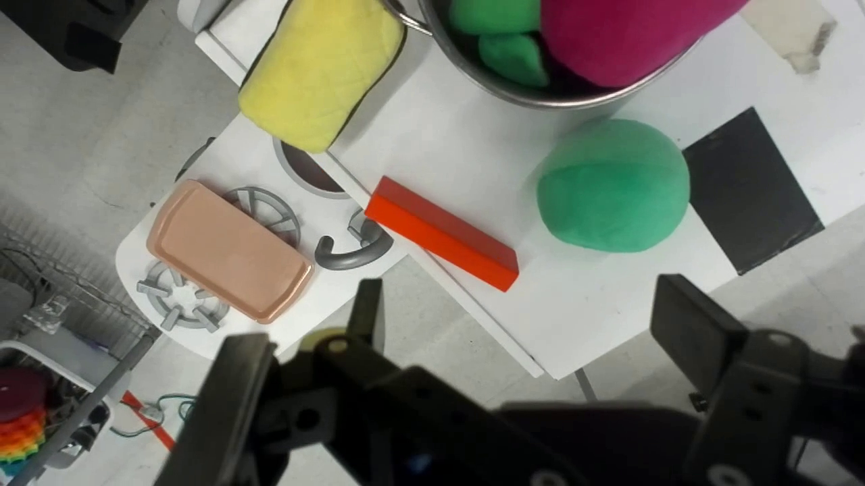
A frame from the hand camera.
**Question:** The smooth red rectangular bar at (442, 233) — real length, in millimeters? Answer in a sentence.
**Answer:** It comes to about 89 millimeters.

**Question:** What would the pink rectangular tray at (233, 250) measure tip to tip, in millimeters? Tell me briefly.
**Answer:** Approximately 227 millimeters.

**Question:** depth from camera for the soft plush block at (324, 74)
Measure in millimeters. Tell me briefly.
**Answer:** About 211 millimeters.

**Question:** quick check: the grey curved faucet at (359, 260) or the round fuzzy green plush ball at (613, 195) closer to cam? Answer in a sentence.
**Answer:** The round fuzzy green plush ball is closest.

